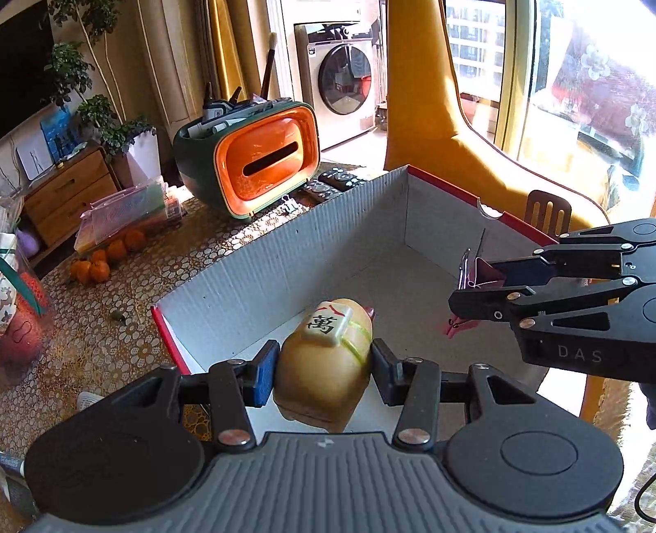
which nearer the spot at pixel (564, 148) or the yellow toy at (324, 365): The yellow toy at (324, 365).
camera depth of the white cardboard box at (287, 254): 261 mm.
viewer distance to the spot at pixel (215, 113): 389 mm.
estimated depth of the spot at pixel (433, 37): 452 mm.
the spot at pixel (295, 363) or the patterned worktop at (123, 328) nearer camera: The spot at pixel (295, 363).
